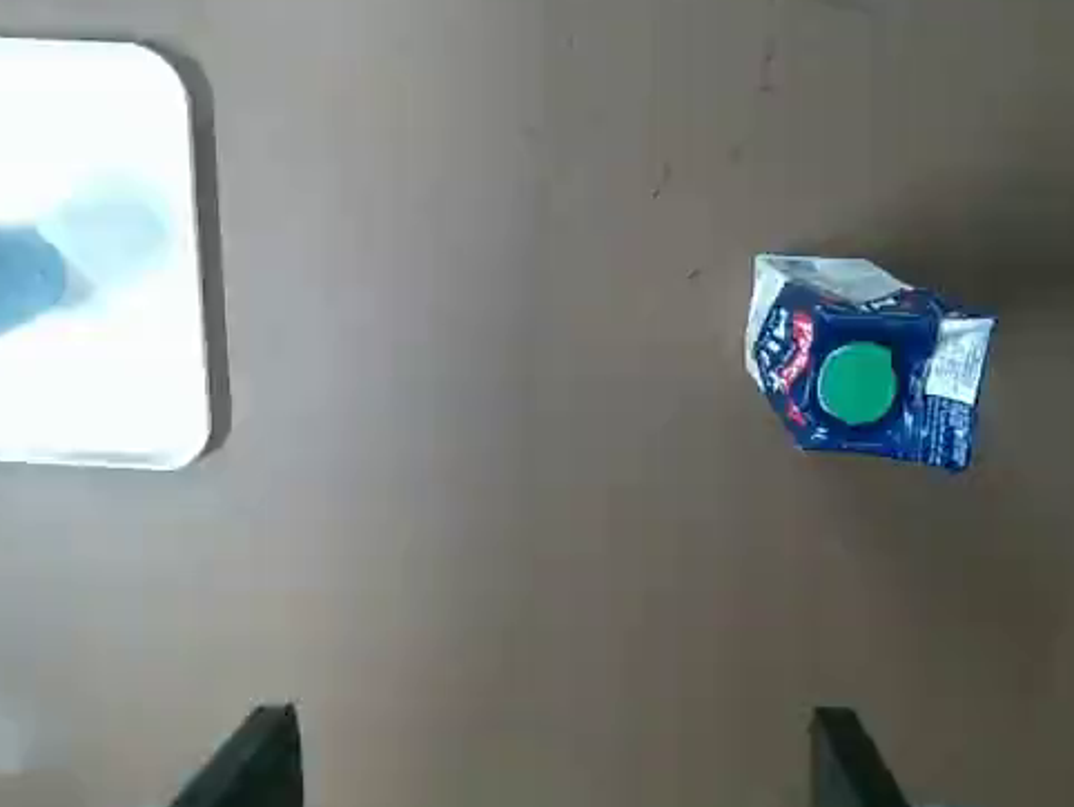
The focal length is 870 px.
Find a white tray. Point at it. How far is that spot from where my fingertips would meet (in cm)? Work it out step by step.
Where the fingertips would meet: pixel (561, 718), depth ≈ 15.6 cm
White tray: pixel (59, 139), depth ≈ 52.3 cm
Forward = object depth − fingertip depth = 52.3 − 15.6 = 36.7 cm
Right of the fingertips ≈ -32.8 cm
Down from the fingertips ≈ -22.4 cm
Straight-line distance = √(forward² + right² + down²) = √(36.7² + (-32.8)² + (-22.4)²) = 54.1 cm
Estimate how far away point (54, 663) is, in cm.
62.0
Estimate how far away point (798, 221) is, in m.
0.536
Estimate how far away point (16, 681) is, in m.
0.624
